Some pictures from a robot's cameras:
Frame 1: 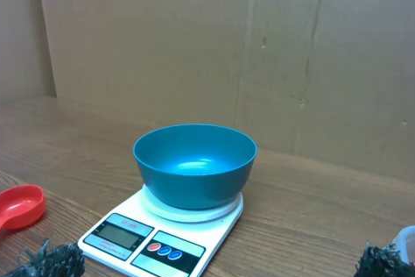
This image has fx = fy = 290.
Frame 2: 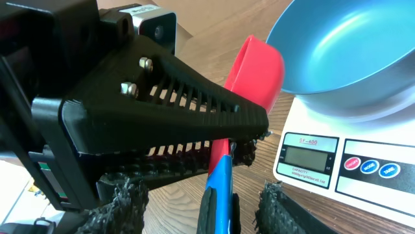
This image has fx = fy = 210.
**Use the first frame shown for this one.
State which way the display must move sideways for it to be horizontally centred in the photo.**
Right

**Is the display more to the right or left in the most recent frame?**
Right

